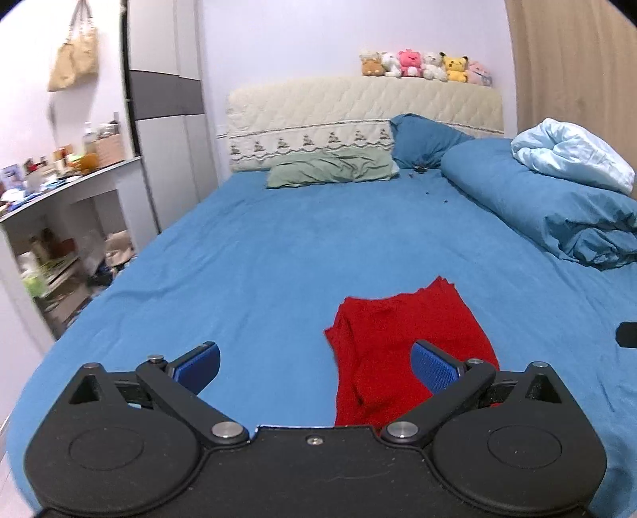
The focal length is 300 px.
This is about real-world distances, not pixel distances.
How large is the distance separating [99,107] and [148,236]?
0.622 meters

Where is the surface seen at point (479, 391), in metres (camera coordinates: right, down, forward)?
(0.051, 0.036, 0.075)

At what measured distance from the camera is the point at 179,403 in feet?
0.224

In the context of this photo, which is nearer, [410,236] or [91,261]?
[410,236]

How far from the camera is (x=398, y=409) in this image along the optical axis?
0.306 metres

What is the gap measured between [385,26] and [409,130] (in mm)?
773

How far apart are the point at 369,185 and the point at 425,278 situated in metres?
0.771

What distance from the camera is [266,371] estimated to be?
1.347ft

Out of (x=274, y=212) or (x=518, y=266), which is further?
(x=274, y=212)

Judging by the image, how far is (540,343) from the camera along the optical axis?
0.373 metres

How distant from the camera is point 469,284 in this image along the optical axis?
0.544 metres

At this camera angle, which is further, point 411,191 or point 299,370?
point 411,191

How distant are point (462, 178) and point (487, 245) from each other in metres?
0.503

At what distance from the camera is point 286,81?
5.040 feet

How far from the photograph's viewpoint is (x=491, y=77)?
4.465ft

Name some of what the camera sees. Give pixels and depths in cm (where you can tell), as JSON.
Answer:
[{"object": "bed", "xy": [278, 247], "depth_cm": 77.5}, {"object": "rolled blue duvet", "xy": [538, 206], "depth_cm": 59.3}, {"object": "green pillow", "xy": [330, 169], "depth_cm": 134.3}, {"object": "quilted cream headboard", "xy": [358, 104], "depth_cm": 151.7}, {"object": "blue pillow", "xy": [422, 139], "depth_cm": 143.4}, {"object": "pale blue blanket", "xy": [574, 156]}]

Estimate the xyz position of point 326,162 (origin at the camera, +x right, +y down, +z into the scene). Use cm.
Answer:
(6.0, -54.8, 136.2)

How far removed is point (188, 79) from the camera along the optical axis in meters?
1.375
